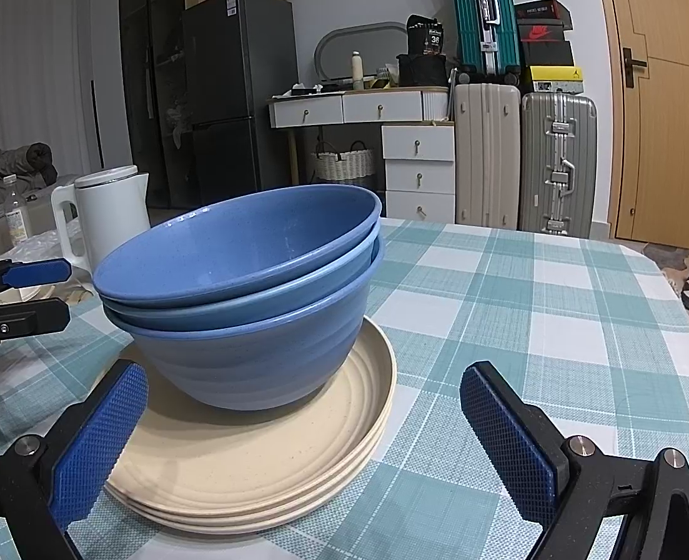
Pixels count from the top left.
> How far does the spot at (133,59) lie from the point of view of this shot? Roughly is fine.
It's roughly 2.23 meters from the lens.
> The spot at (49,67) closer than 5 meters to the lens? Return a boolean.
true
